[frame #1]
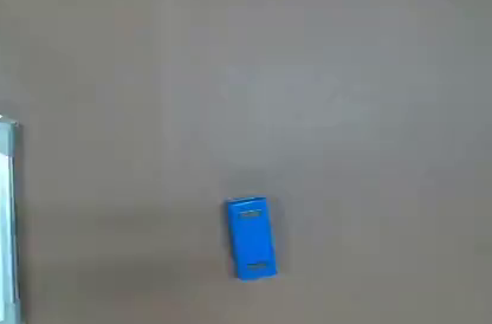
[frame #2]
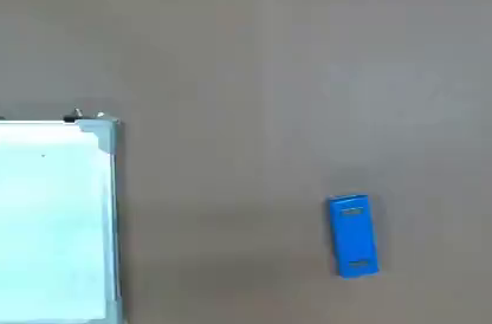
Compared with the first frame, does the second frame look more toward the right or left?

left

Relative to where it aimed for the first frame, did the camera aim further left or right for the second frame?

left

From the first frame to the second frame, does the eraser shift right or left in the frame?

right

